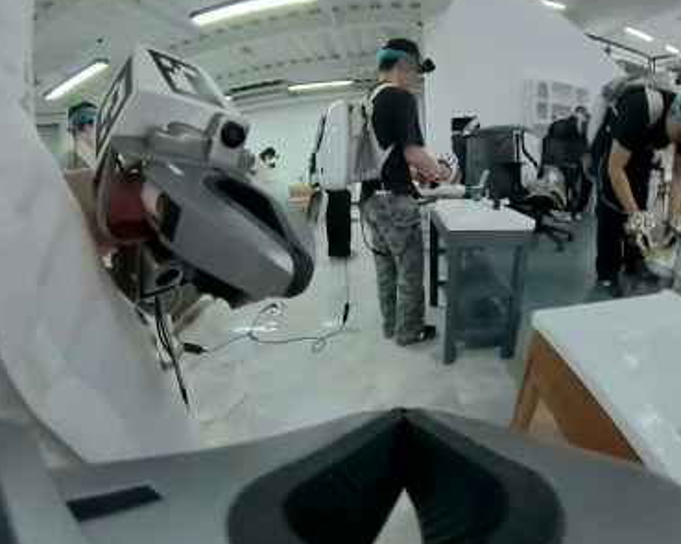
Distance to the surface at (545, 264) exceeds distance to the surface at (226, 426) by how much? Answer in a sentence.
Along the optical axis, the surface at (545, 264) lies beyond the surface at (226, 426) by 0.61 meters.
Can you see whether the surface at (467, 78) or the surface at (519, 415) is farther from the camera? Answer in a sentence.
From the camera's viewpoint, the farther of the surface at (467, 78) and the surface at (519, 415) is the surface at (467, 78).
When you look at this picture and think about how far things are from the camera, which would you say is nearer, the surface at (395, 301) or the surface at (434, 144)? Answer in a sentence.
Of the surface at (395, 301) and the surface at (434, 144), the lower depth value goes to the surface at (395, 301).
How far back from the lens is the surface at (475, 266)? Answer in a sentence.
The surface at (475, 266) appears at a camera distance of 1.49 meters.
